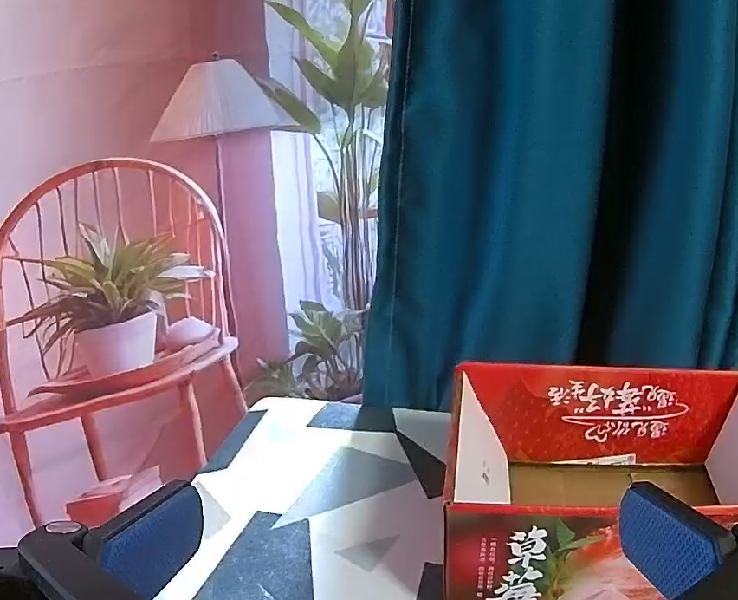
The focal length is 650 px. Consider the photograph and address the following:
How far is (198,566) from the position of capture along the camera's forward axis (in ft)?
1.800

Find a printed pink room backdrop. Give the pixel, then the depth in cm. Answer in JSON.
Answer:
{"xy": [31, 140], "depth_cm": 83.7}

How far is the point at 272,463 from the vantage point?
0.698 meters

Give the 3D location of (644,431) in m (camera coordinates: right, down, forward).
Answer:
(0.287, 0.136, 0.617)

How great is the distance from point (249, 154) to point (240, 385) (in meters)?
0.420

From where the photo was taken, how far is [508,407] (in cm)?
63.8

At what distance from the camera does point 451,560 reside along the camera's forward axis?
44.4cm

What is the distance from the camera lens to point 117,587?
2.95 inches

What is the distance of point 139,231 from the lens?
98.8 cm

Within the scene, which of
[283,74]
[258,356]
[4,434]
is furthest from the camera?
[258,356]

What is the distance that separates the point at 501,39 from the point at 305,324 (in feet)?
2.471

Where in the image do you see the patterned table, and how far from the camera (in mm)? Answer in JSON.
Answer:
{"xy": [282, 530], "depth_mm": 595}

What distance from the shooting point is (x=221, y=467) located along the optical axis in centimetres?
69.7

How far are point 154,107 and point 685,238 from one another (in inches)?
31.19

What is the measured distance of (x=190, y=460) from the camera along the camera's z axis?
113.8 centimetres

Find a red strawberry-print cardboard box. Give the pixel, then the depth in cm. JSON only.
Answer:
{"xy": [579, 546], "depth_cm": 41.9}

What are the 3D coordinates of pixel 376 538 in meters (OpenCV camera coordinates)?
(0.005, 0.223, 0.577)

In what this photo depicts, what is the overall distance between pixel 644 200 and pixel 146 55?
0.757 meters

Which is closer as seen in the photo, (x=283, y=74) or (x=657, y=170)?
(x=657, y=170)

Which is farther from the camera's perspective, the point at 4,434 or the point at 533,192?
the point at 4,434
